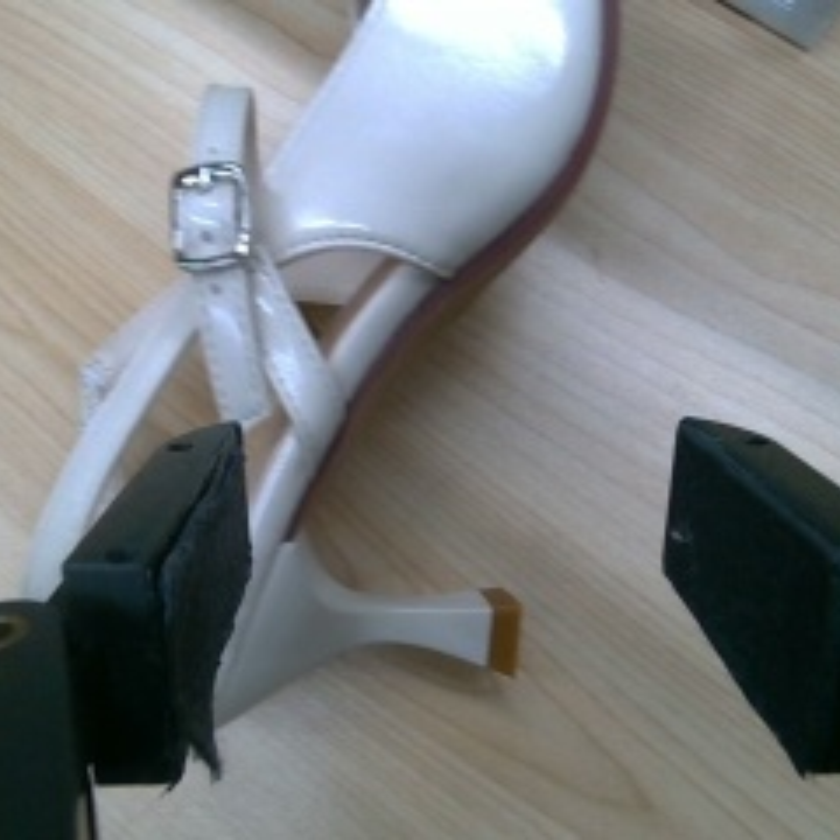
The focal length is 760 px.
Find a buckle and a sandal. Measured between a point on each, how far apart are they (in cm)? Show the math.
Buckle: pixel (211, 187), depth ≈ 12.0 cm
Sandal: pixel (418, 183), depth ≈ 12.7 cm
Gap across the image ≈ 3.3 cm
Depth gap = 12.7 - 12.0 = 0.7 cm
Distance = √(gap across the image² + depth gap²) = √(3.3² + 0.7²) = 3.4 cm
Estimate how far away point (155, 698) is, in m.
0.069
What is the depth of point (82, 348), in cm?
19.2
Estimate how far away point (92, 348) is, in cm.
19.2
